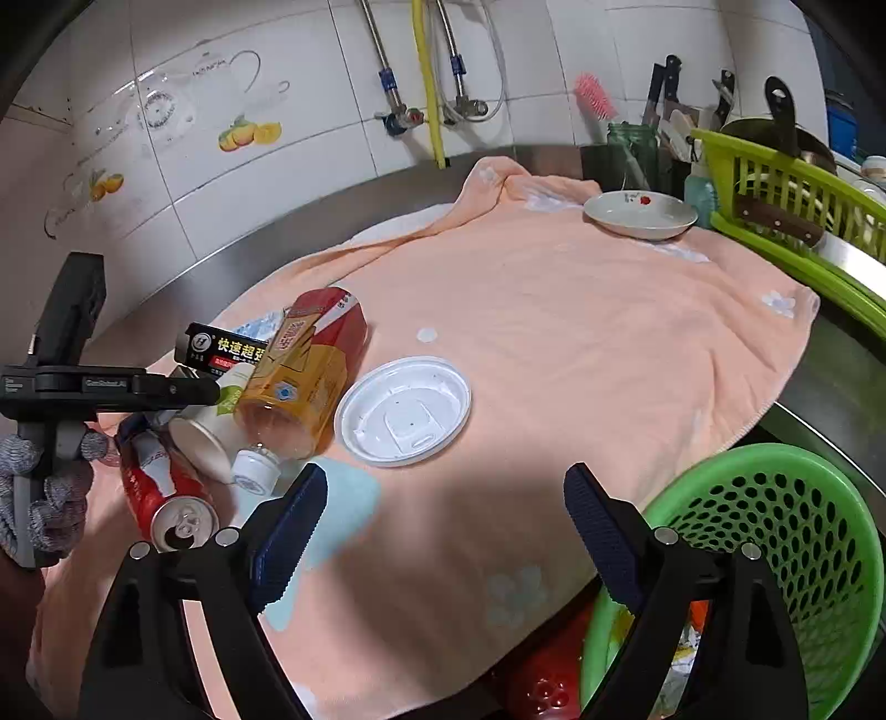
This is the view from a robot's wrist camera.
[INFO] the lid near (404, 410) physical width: 9.6cm
